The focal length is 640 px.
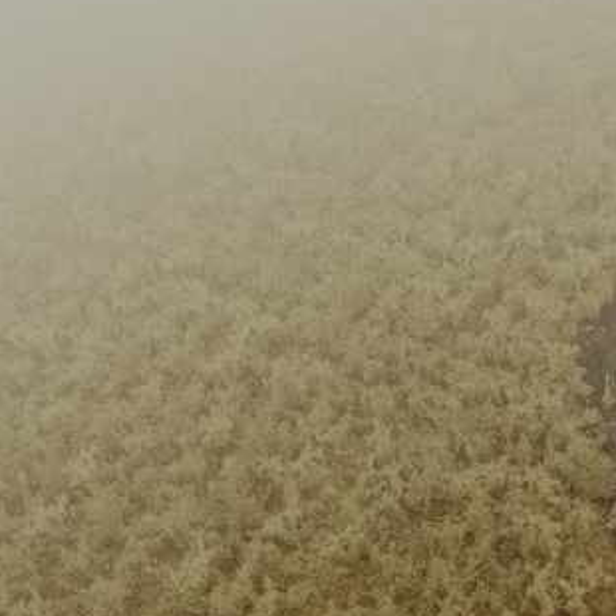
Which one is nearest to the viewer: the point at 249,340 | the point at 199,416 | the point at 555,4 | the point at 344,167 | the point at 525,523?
the point at 525,523

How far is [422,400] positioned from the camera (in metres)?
7.21

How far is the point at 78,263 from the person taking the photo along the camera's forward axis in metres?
11.6

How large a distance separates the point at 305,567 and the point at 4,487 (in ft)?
13.1

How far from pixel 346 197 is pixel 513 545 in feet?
23.3

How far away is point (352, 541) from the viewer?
6.17 m

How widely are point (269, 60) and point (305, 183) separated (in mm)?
7013

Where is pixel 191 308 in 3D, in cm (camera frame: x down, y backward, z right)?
(5, -956, -172)

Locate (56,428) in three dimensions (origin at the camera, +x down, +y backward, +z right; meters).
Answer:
(1.68, -8.79, -3.45)

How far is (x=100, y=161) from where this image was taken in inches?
606

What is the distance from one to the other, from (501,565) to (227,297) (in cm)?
580

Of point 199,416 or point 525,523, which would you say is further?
point 199,416

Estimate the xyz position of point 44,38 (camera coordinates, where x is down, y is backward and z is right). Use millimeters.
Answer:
(-9318, -23401, -9168)

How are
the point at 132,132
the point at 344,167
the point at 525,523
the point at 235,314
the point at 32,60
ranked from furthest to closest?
1. the point at 32,60
2. the point at 132,132
3. the point at 344,167
4. the point at 235,314
5. the point at 525,523

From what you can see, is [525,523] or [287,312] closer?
[525,523]

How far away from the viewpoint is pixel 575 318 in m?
8.53

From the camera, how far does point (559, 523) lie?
5.84 meters

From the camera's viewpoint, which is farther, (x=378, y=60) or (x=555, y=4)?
(x=555, y=4)

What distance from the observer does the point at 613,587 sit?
5.74 m

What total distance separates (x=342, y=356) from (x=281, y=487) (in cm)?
228

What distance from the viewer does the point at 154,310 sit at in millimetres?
10345

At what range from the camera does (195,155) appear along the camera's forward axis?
46.4 ft

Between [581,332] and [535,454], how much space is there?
2370 mm
